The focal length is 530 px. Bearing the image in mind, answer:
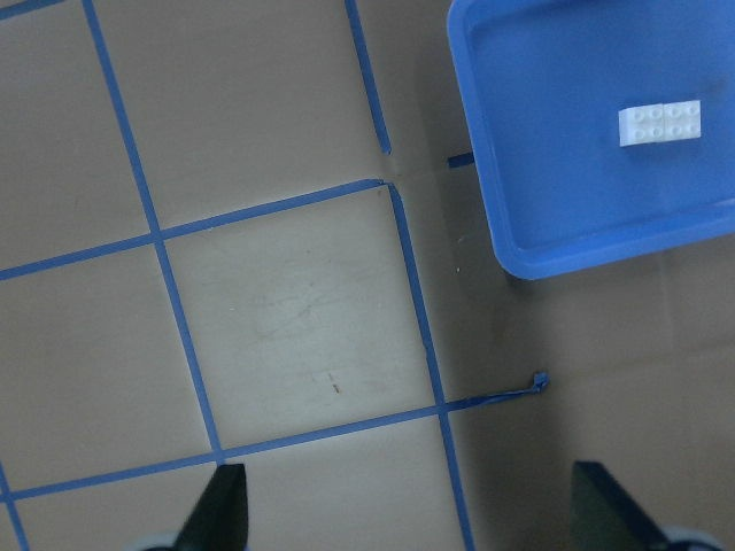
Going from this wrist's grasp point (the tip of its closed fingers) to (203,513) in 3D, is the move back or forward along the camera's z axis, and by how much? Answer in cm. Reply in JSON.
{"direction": "back", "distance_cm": 4.3}

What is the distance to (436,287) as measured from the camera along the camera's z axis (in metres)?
0.536

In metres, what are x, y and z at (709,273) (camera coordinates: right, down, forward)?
(0.335, -0.002, 0.527)

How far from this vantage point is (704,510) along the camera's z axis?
0.561m

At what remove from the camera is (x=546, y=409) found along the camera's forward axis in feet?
1.803

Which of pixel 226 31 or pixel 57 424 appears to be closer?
pixel 226 31

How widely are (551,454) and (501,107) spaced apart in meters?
0.357

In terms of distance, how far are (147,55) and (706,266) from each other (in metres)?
0.586

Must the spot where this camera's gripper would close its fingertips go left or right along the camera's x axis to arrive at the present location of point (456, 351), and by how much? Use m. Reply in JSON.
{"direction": "right", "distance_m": 0.074}

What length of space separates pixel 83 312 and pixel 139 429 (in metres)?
0.136

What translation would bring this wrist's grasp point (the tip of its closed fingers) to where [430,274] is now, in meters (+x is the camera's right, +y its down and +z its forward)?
(0.046, -0.059, 0.374)

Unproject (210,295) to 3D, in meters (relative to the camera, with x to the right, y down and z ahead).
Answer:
(-0.165, 0.021, 0.541)

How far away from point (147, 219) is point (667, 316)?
532mm

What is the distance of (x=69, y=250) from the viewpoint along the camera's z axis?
0.538 metres

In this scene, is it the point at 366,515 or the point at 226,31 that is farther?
the point at 366,515

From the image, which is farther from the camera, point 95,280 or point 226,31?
point 95,280

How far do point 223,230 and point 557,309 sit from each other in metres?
0.345

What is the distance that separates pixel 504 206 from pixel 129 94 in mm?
383

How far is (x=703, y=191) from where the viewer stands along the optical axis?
516mm

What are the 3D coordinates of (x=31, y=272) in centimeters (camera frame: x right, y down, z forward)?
(-34.8, -0.3, 54.1)

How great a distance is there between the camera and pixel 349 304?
1.771 feet

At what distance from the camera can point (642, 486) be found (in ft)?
1.833

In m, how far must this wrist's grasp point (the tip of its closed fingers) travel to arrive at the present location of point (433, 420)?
0.407

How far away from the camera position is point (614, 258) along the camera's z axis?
50.7cm

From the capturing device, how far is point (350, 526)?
0.570 metres
